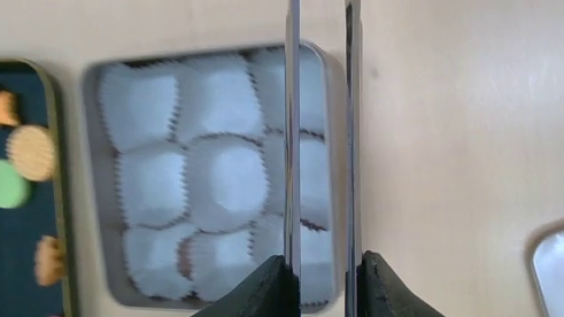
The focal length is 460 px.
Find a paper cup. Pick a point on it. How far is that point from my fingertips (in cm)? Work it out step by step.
Where the fingertips would meet: at (325, 265), depth ≈ 14.9 cm
Paper cup: at (225, 169), depth ≈ 34.8 cm
Ahead = object depth - fingertip depth = 34.8 - 14.9 = 19.9 cm
Right of the fingertips ≈ -8.3 cm
Down from the fingertips ≈ -4.8 cm
Straight-line distance = √(ahead² + right² + down²) = √(19.9² + (-8.3)² + (-4.8)²) = 22.1 cm
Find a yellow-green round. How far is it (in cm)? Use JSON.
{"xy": [6, 188], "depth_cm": 40.0}
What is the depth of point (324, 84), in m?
0.29
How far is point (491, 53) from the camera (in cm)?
31.8
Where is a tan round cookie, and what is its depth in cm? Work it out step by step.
Position in the image: (31, 151)
Opposite edges: (31, 125), (31, 179)
Size in pixels = 179 - 125 = 54 px
True size ≈ 4.6 cm
Distance from the camera = focal length · true size / size in pixels = 460 · 4.6 / 54 = 39.2 cm
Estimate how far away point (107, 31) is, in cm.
37.1
